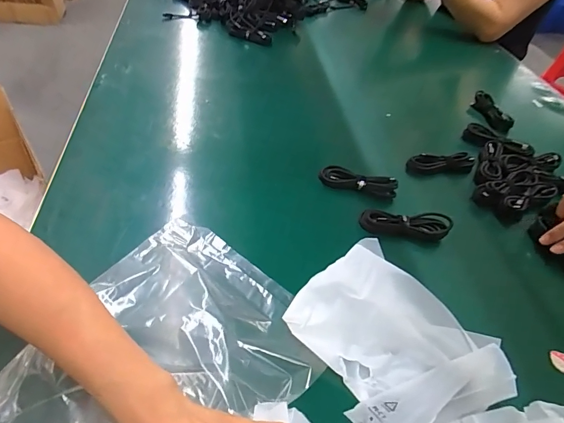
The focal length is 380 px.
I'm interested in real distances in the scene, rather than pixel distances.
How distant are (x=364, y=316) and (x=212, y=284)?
0.539 ft

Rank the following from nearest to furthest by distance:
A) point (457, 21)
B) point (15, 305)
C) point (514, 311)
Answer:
point (15, 305)
point (514, 311)
point (457, 21)

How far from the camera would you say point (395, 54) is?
1222 millimetres

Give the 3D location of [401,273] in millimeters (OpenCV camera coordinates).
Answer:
(131, 70, 437)

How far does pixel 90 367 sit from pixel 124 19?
35.90 inches

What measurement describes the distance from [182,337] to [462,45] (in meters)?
1.125

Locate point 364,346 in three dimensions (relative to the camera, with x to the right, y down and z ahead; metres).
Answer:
(0.082, 0.137, 0.396)

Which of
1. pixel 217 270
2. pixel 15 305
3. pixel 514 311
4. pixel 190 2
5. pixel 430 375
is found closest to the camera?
pixel 15 305

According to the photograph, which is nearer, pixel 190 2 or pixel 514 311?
pixel 514 311

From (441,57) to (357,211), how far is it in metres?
0.803

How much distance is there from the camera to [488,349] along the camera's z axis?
1.274 ft

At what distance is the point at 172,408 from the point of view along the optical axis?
0.924 feet

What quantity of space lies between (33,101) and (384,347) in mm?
2317

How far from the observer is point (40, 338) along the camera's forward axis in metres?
0.274

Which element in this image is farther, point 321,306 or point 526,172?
point 526,172

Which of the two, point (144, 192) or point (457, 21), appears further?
point (457, 21)

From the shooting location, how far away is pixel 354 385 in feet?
1.210

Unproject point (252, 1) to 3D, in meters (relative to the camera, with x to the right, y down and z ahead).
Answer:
(-0.079, -0.547, 1.005)

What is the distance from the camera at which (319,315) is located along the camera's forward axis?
39.5 centimetres

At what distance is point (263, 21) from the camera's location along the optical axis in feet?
3.276

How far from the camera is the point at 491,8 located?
3.550ft

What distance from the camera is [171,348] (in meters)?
0.353

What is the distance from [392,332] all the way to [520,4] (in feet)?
3.729
